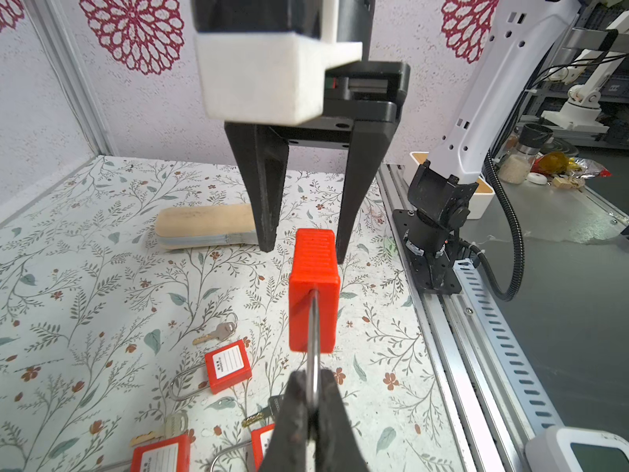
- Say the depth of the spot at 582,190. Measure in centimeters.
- Approximately 69.8 cm.
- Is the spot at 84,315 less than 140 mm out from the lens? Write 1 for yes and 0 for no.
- 0
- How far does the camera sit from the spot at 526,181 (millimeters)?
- The spot at 526,181 sits about 714 mm away.
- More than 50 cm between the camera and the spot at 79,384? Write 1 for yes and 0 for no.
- 0
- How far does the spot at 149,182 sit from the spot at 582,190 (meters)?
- That's roughly 1.074 m.
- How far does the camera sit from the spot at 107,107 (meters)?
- I'd estimate 0.650 m.
